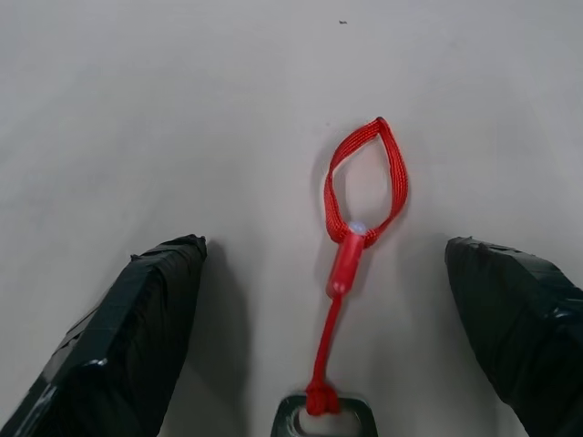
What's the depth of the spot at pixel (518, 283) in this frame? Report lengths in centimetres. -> 6.8 cm
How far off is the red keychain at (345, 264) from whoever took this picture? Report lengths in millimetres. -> 92 mm
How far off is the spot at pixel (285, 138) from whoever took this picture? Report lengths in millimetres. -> 124 mm
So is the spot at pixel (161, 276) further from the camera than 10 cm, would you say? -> No
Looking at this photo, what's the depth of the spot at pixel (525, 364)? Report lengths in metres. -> 0.065 m
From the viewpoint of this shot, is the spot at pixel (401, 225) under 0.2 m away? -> Yes
